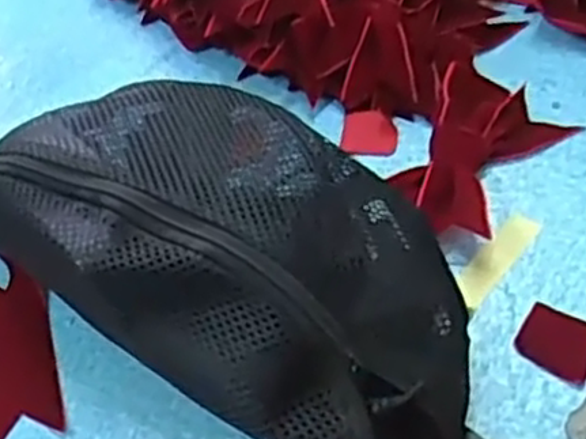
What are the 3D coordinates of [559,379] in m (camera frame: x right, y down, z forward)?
(0.119, 0.071, 0.424)

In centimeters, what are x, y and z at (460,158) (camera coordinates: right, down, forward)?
(9.1, -3.5, 50.3)

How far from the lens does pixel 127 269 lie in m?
0.390

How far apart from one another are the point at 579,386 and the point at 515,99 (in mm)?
190

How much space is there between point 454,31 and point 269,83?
0.404 ft

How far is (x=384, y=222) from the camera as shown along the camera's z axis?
42.5 cm

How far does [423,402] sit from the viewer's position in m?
0.379

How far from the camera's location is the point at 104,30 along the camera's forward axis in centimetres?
64.7

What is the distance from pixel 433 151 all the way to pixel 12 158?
0.235 m

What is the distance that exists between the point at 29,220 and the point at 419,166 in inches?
8.77

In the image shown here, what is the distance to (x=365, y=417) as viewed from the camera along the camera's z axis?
375mm

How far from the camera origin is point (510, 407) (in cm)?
41.7

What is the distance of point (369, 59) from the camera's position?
556 millimetres

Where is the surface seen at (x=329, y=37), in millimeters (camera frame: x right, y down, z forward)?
(22, -116, 564)

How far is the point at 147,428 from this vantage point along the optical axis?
0.418 metres

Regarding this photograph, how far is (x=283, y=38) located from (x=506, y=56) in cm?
14.9

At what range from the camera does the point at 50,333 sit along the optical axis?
45.6cm
